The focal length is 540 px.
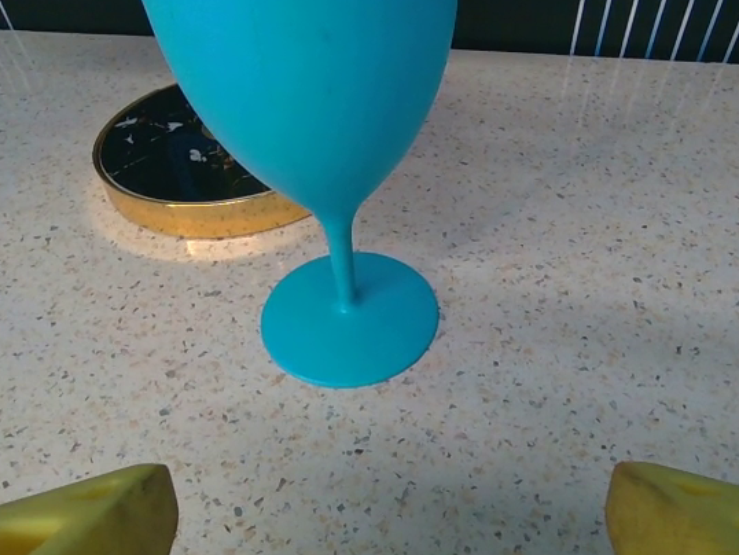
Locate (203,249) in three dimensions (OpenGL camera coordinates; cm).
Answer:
(-8.1, 1.4, -26.5)

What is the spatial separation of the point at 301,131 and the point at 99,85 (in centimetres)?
35.3

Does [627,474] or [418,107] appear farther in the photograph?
[418,107]

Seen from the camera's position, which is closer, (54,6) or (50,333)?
(50,333)

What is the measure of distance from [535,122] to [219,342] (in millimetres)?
235

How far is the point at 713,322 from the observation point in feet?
0.704

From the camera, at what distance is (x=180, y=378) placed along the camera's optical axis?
0.209 m

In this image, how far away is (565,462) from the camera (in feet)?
0.577

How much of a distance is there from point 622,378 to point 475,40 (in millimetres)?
320

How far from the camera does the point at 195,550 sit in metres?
0.163

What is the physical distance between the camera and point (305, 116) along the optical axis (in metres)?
0.125

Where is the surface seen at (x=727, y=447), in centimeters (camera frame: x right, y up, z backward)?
(12.1, -5.7, -17.5)

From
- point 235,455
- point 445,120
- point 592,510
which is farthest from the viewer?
point 445,120

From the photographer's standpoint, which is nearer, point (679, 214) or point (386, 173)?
point (386, 173)

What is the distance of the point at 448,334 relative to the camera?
0.715 ft

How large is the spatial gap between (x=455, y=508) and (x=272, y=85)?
133 mm

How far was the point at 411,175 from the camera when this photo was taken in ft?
0.988

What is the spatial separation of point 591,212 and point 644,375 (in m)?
0.100

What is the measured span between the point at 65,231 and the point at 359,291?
0.539 ft

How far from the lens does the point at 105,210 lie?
0.292 m

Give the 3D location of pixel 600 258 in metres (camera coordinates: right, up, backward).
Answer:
(0.107, 0.009, -0.245)

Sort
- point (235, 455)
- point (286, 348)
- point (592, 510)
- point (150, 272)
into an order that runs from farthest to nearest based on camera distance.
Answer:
1. point (150, 272)
2. point (286, 348)
3. point (235, 455)
4. point (592, 510)

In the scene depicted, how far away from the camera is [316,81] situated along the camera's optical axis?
0.388 ft
